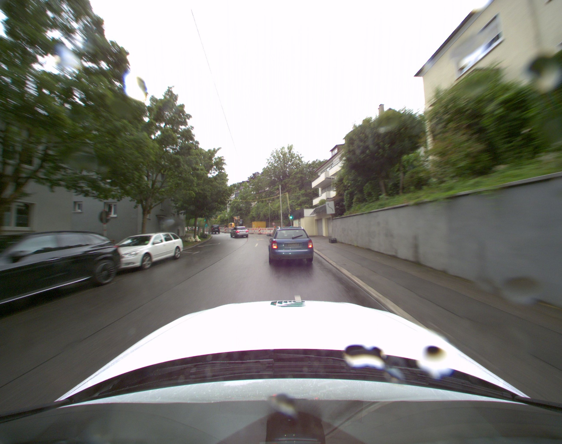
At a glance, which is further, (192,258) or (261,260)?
(192,258)

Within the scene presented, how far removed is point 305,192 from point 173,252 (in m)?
31.7

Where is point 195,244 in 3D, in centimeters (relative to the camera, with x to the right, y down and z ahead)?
(-860, 221, 2016)

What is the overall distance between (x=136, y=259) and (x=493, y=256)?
1054 cm

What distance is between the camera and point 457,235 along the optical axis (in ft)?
16.8

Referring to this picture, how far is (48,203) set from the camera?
1068 centimetres

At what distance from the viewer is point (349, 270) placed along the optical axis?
20.8 feet

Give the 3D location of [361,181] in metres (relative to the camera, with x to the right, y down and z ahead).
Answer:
(4.79, -2.43, 13.11)

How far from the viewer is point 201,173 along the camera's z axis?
1433 centimetres

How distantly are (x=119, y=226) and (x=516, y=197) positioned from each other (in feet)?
72.7

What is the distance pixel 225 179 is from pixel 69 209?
13.1 meters

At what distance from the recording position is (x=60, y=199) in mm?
11284

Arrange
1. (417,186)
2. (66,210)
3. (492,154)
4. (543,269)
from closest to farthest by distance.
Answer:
1. (543,269)
2. (492,154)
3. (417,186)
4. (66,210)

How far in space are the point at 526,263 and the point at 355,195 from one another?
11270 millimetres

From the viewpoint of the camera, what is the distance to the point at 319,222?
25955 millimetres

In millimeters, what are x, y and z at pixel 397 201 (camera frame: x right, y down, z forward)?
(4266, -727, 7962)

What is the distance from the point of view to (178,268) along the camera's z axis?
790 cm

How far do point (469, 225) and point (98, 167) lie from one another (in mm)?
14242

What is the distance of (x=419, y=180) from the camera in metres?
8.97

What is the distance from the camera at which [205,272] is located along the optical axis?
6.95 m

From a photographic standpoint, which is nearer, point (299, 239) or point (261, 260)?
point (299, 239)

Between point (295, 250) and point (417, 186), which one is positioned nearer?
point (295, 250)

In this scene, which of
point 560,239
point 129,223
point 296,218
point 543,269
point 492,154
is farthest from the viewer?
point 296,218
